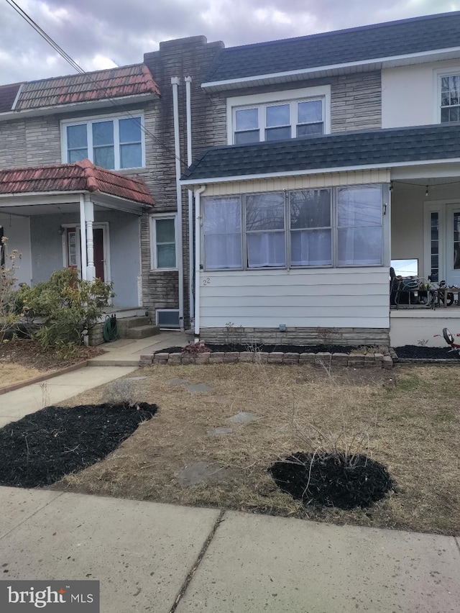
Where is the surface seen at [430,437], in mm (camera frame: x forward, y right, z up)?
(4133, 1850, -1212)

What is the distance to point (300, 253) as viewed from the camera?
852 cm

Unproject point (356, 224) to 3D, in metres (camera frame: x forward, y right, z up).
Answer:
(8.16, 2.30, 1.50)

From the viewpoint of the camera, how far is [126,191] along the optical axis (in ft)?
35.9

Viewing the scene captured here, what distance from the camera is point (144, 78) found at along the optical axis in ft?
39.1

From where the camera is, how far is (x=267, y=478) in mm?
3381

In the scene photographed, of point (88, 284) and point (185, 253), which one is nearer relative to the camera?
point (88, 284)

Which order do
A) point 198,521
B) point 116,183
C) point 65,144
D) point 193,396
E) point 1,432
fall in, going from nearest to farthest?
point 198,521
point 1,432
point 193,396
point 116,183
point 65,144

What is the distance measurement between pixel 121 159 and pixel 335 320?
7941 millimetres

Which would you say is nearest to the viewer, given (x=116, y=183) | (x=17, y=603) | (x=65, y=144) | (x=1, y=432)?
(x=17, y=603)

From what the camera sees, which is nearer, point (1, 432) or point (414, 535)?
point (414, 535)

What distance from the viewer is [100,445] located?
4.16 m

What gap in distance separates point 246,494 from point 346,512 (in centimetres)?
69

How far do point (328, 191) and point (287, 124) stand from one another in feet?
12.7

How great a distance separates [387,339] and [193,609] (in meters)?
6.67

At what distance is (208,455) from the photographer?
3.86 meters

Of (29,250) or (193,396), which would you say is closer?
(193,396)

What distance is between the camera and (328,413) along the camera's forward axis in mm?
4816

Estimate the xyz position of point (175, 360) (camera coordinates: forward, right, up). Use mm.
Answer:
(7957, -966, -953)

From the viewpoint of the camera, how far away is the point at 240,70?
441 inches

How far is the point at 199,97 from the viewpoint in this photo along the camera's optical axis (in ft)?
38.7

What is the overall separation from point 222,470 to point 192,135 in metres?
10.2

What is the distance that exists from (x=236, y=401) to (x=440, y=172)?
18.3 ft
